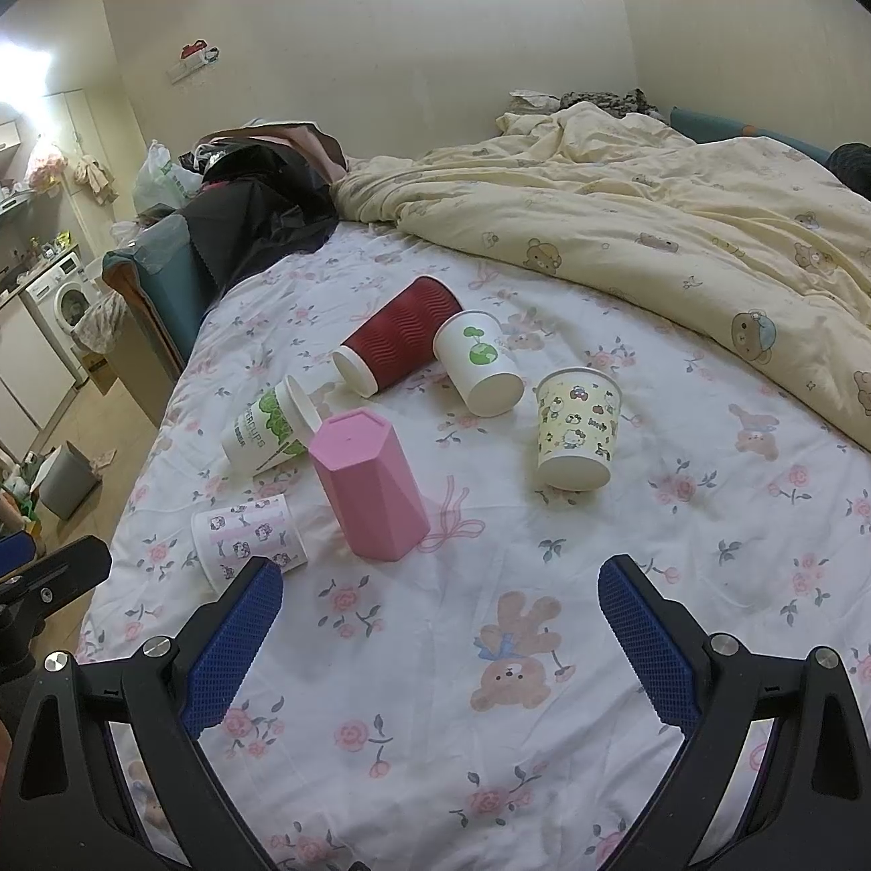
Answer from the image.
1. If the image is rotated 180 degrees, which side of the white-pink cartoon cup seen at x=249, y=537 does the green sprout end up on: right or left?
Left
2. Coming at the green-leaf paper cup seen at x=269, y=429 from the side opposite the green sprout: is that the right or left in the camera image?
Left
3. Suppose the image is cut down the middle and the two halves trade places. Would the yellow cartoon cup seen at x=577, y=429 then sit in the left-hand half?
Yes
4. Which side of the red ribbed cup seen at x=400, y=342, right or left from the camera's view, can a gripper come in from sideways with no risk of bumping the yellow cartoon cup seen at x=577, y=429?
Left
5. With sorted(objs, key=lambda o: -o.x), would the green-leaf paper cup seen at x=269, y=429 appear after or before a detection at the image's centre column?
After
6. Along the camera's left-right direction, which way would the red ribbed cup seen at x=400, y=342 have to move to get closer to the white-pink cartoon cup seen at x=249, y=537: right or left?
Left
